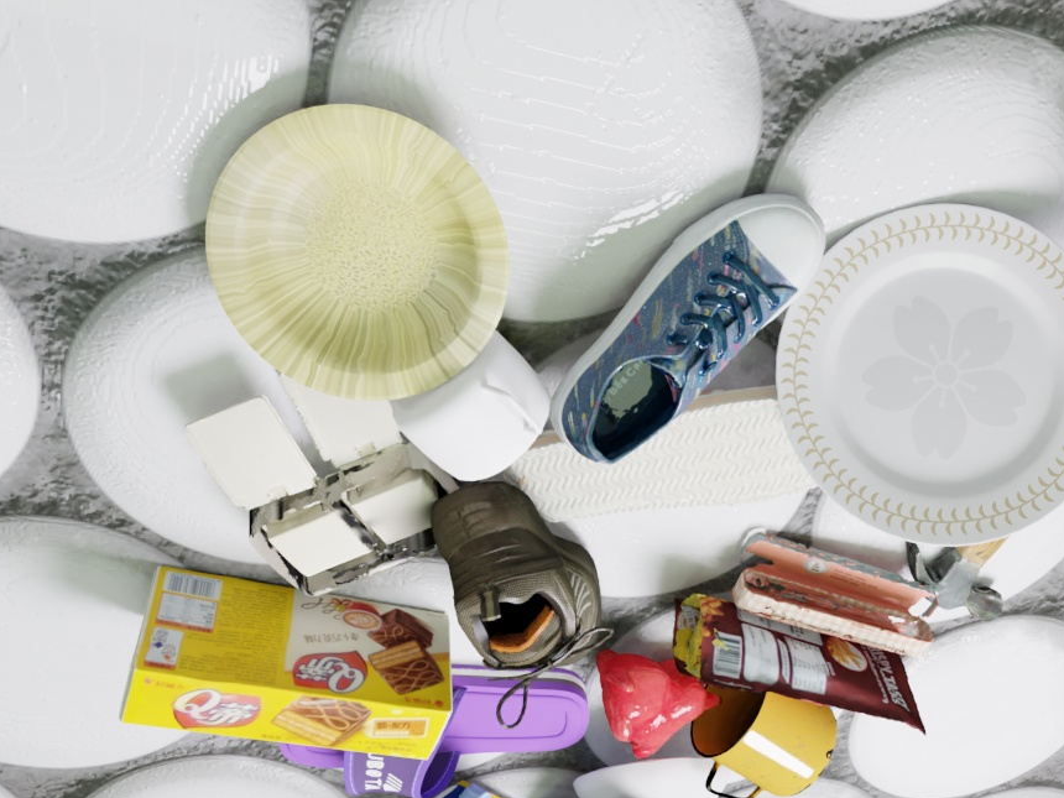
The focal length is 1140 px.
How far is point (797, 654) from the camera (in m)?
0.932
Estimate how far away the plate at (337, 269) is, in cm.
71.7
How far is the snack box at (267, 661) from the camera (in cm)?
87.7
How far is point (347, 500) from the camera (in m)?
0.792
